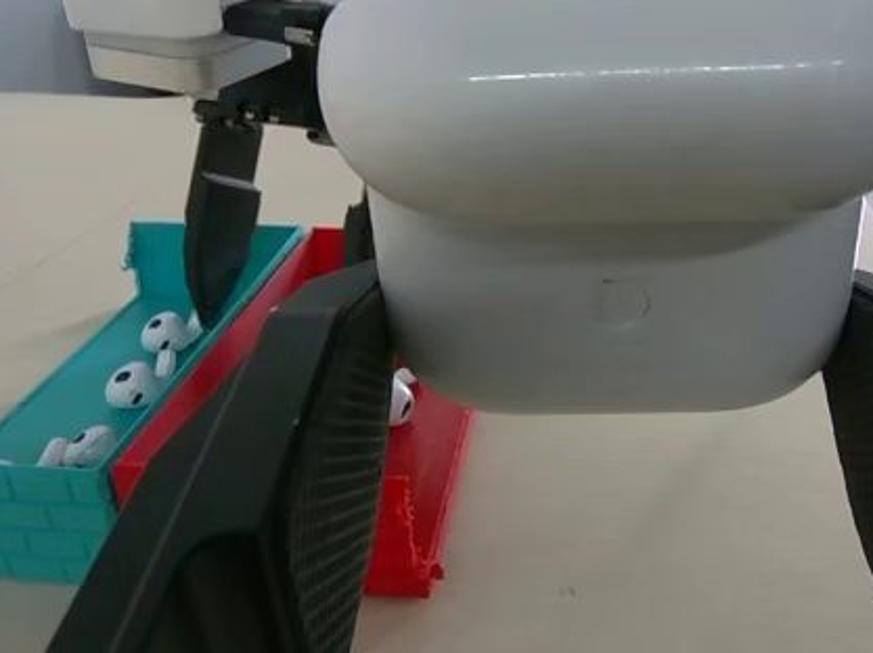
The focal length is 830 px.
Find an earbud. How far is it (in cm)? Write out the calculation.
Position in the image: (130, 390)
Edge pixels: (108, 399), (155, 376)
Apparent span = √((155 − 108)² + (399 − 376)²) = 52 px
Actual span ≈ 1.8 cm
Distance from the camera = focal length × actual span / apparent span = 830 × 1.8 / 52 = 28.7 cm
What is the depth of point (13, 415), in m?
0.294
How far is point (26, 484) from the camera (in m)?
0.202
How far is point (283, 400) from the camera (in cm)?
6.7
